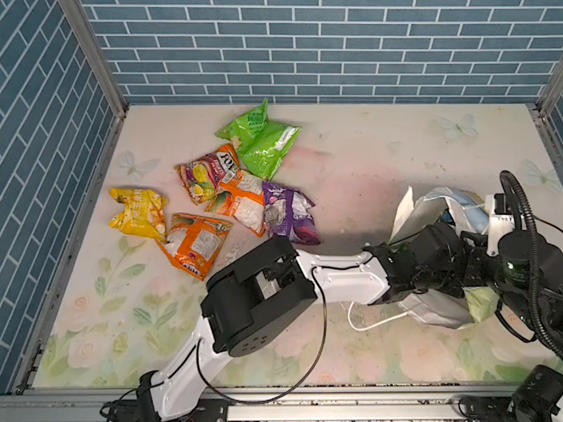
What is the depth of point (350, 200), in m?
1.05
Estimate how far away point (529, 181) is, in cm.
109.8
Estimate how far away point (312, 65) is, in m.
1.19
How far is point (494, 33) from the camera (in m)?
1.11
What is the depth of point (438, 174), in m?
1.11
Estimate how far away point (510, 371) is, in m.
0.81
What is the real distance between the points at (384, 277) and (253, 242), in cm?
39.6
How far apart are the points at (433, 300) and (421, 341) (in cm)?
9.8
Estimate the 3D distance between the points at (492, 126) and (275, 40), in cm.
63.3
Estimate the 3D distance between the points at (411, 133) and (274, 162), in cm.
38.2
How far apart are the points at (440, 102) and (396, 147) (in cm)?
23.1
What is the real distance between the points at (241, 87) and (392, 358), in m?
0.78
